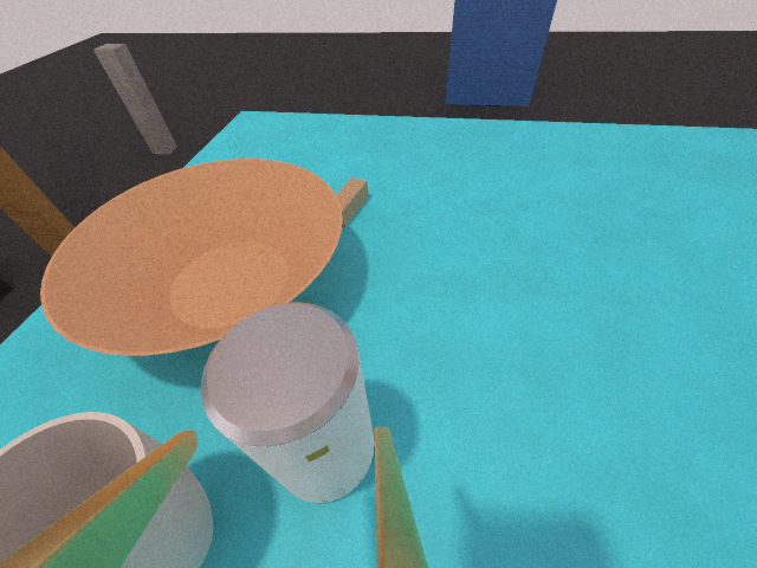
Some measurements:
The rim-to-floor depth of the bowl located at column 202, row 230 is 0.06 m.
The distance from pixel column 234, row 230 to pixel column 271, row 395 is 0.28 m.
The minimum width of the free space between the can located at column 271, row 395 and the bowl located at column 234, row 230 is 0.04 m.
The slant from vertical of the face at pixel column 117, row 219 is 43 deg.
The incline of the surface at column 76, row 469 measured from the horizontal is 87 deg.
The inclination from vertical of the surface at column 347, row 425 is 0 deg.
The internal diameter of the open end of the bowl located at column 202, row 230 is 0.23 m.
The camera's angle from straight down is 41 deg.
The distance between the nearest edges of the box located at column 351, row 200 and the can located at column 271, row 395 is 0.20 m.
